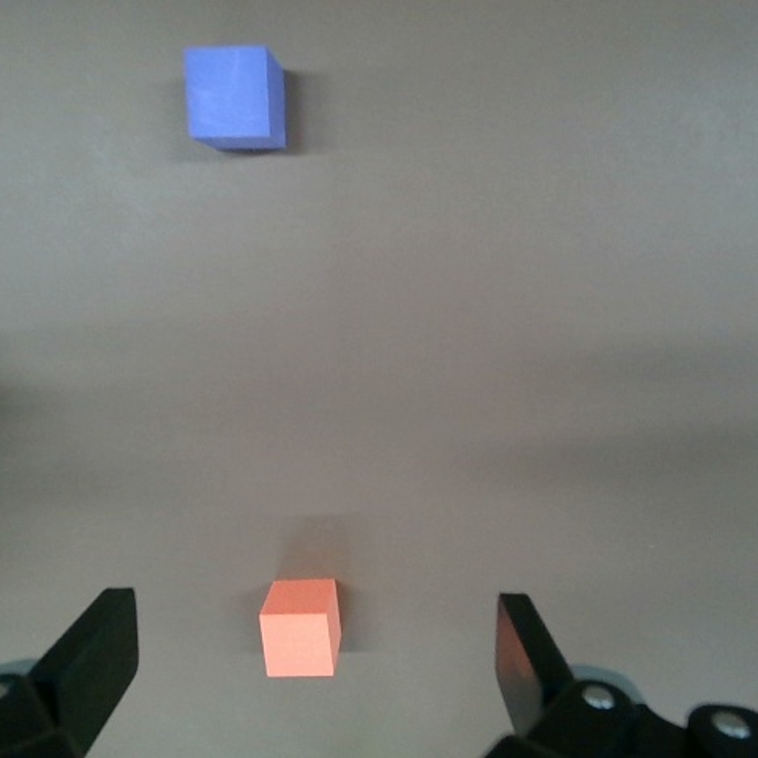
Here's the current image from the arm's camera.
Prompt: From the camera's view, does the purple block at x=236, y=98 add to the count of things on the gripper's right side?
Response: No

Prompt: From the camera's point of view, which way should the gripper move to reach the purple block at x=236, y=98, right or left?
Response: Left

